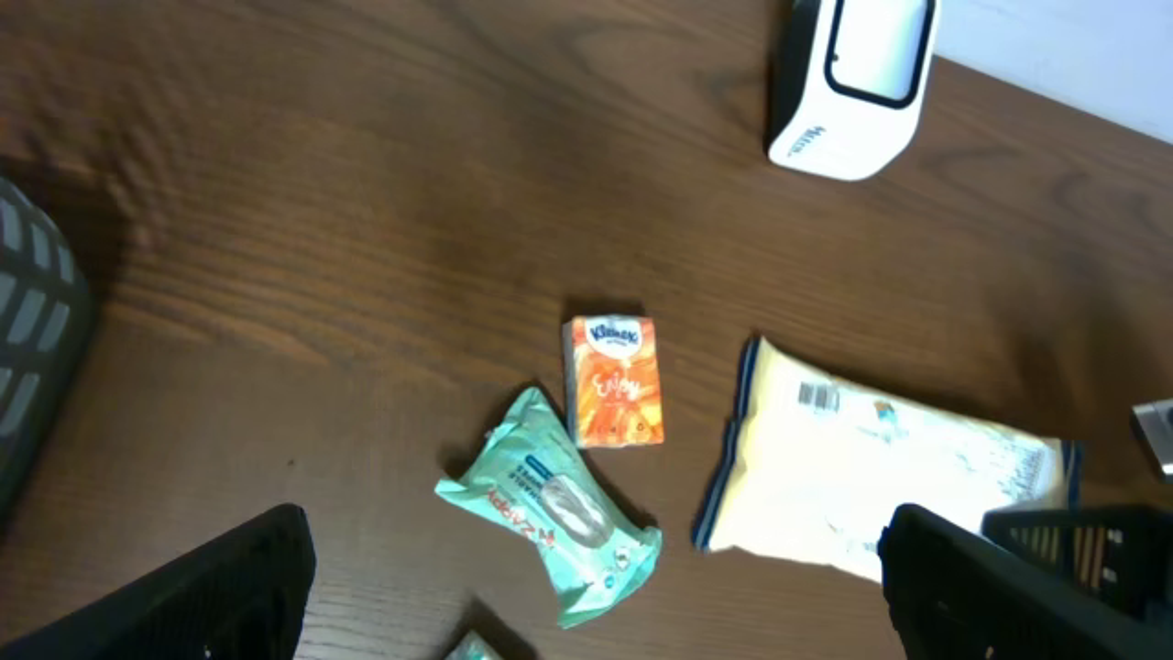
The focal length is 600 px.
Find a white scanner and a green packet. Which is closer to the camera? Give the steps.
White scanner: pixel (849, 66), depth ~ 38.2 cm
Green packet: pixel (526, 486), depth ~ 30.7 cm
Comparison: 30.7 < 38.2
Answer: green packet
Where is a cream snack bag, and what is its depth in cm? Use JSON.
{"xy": [840, 451], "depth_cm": 38.1}
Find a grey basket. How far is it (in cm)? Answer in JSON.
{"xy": [46, 303], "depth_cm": 24.0}
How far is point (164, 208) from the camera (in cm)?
32.0
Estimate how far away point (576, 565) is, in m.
0.30
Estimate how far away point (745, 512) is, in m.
0.37
